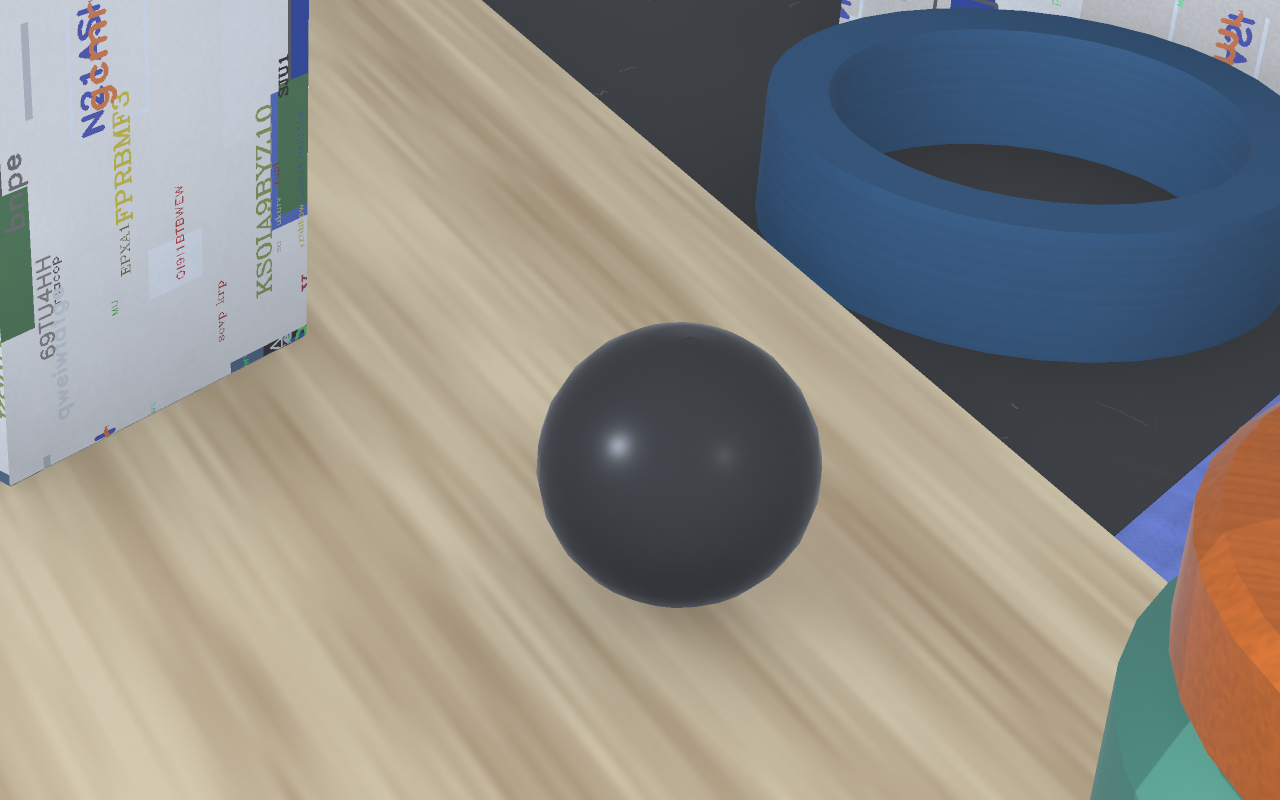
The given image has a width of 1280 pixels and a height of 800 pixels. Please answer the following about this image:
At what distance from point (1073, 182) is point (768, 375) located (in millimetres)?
181

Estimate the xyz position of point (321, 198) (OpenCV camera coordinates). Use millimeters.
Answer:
(-54, -34, 434)

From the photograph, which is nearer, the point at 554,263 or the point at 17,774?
the point at 17,774

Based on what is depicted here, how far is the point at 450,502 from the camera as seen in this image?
1.164 feet

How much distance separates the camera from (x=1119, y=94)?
48.7 centimetres

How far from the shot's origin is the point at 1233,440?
219 millimetres

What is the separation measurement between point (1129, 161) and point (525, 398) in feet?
0.54

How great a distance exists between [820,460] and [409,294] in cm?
10.1

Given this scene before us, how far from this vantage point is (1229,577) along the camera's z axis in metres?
0.20

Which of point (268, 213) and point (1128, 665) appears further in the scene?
point (268, 213)

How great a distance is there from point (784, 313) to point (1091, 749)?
11.5cm

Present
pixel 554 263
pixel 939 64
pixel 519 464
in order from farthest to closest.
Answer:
pixel 939 64 → pixel 554 263 → pixel 519 464

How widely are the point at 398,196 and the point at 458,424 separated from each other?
76mm

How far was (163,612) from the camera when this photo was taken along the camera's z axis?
32.7 centimetres

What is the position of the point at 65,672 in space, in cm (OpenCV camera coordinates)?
(-7.1, 3.4, 31.5)

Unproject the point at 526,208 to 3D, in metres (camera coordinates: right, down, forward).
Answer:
(-0.019, -0.033, 0.437)

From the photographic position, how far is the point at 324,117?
1.519ft

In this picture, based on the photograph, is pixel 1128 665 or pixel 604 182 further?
pixel 604 182

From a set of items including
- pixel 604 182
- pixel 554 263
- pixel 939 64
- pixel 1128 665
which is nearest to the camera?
pixel 1128 665

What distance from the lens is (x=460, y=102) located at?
0.47 meters

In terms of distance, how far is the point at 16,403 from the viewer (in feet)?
1.13

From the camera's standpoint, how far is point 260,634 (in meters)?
0.33

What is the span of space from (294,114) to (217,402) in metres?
0.04
